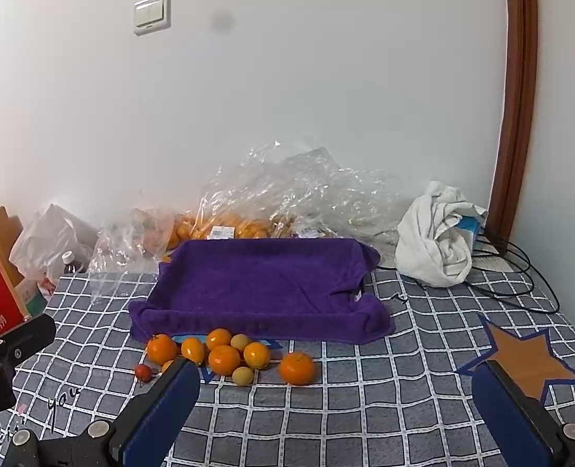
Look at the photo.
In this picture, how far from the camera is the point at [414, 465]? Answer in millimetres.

It's 231 mm away.

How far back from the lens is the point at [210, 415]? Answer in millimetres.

The depth is 313 mm.

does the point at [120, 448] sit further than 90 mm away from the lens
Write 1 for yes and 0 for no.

0

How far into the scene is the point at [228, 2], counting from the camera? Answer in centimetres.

The point at [228, 2] sits about 53.3 cm away.

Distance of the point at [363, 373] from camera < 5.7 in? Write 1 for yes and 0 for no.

0

